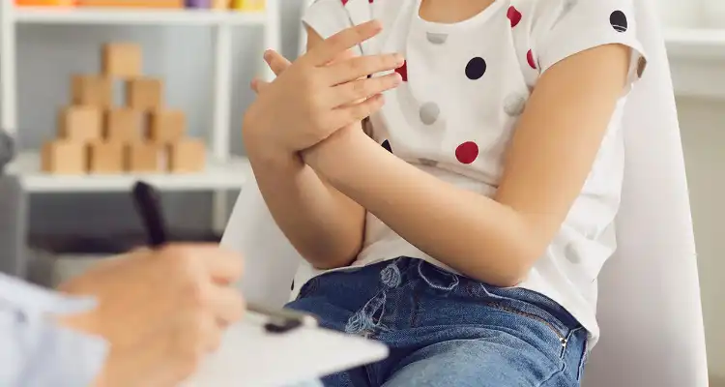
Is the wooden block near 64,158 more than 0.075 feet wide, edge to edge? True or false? true
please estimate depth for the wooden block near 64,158 Depth: 5.6 feet.
